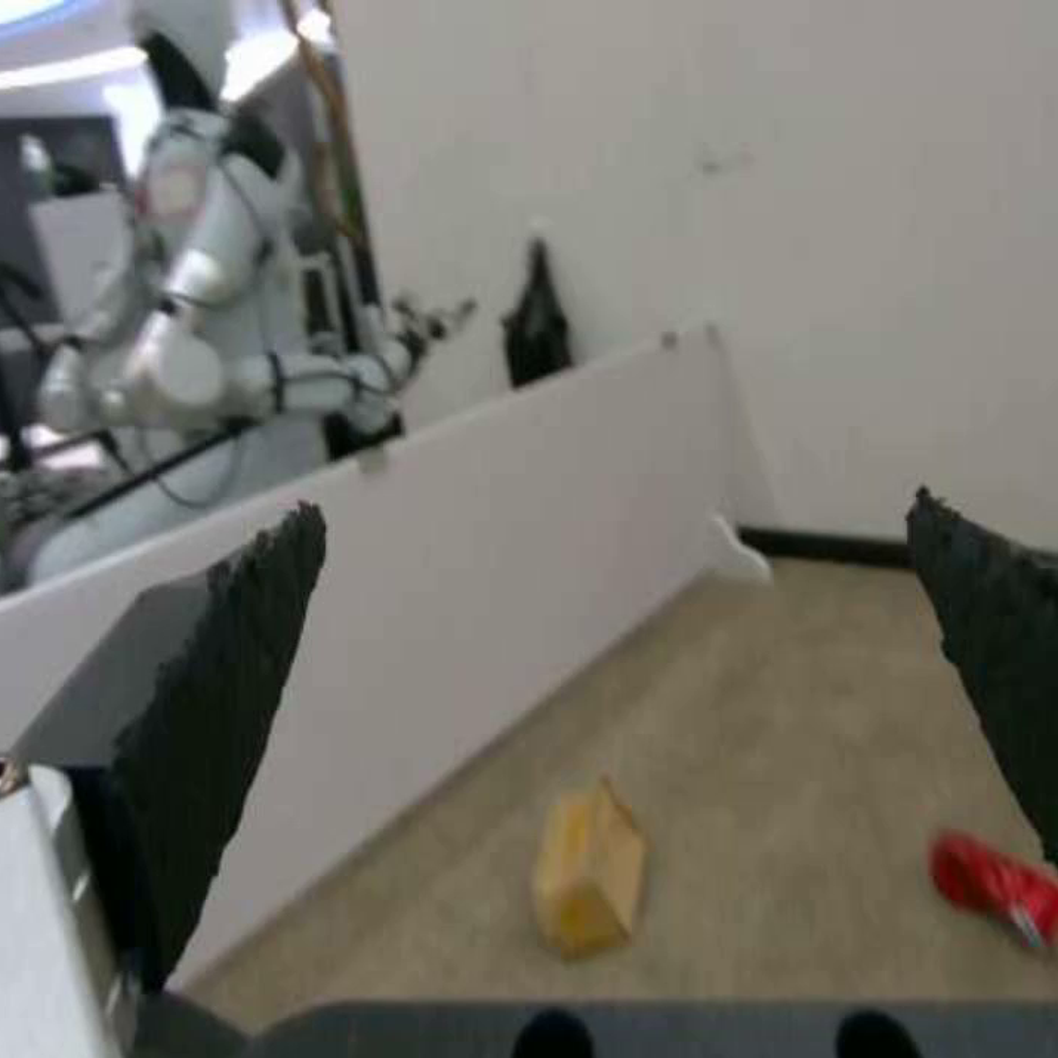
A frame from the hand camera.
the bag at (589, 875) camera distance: 79 cm
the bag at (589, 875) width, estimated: 13 cm
